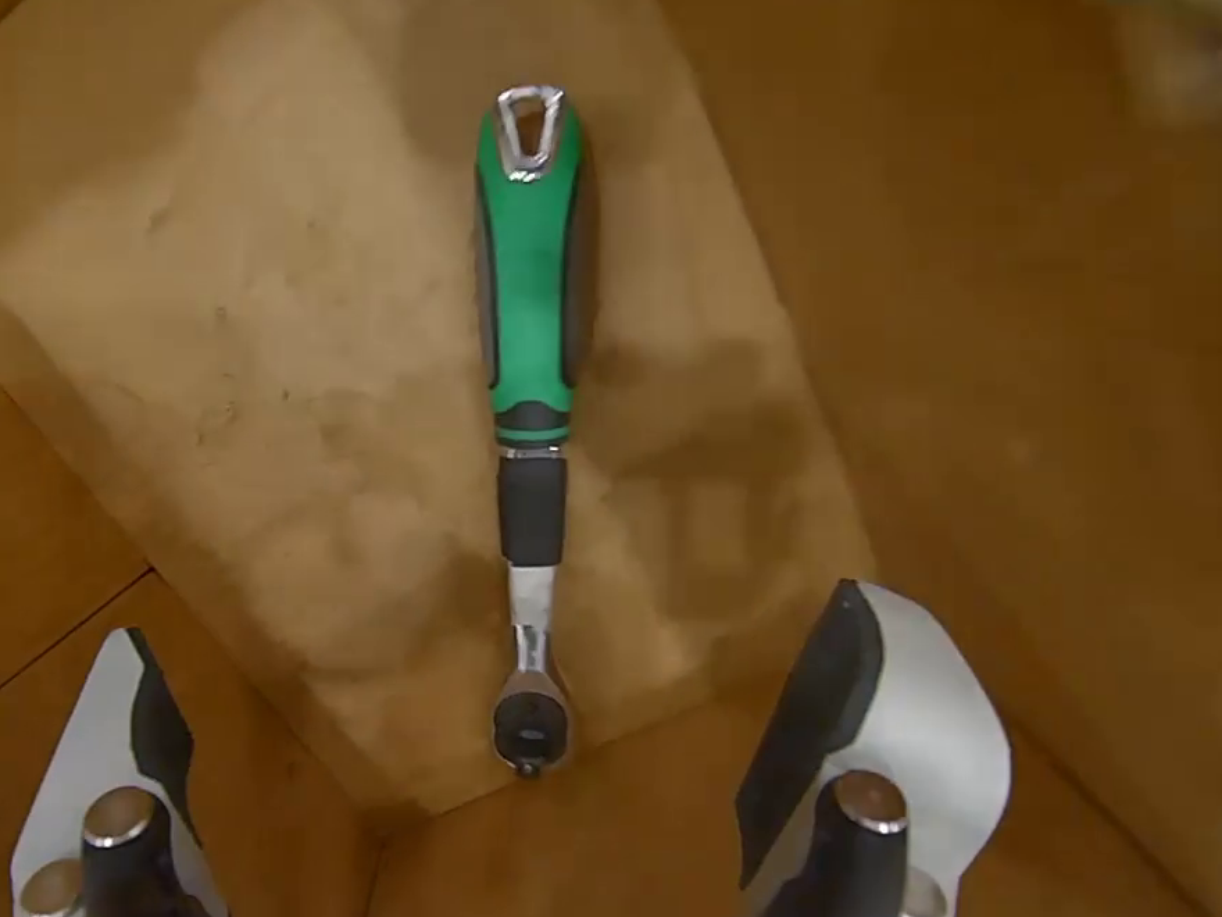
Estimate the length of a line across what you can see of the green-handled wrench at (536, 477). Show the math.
Real size: about 19.6 cm
Edges: (536, 86), (536, 774)
Size in the image = 774 - 86 = 688 px
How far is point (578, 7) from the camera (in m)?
0.165
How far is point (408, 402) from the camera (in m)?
0.206
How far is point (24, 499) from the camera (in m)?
0.198
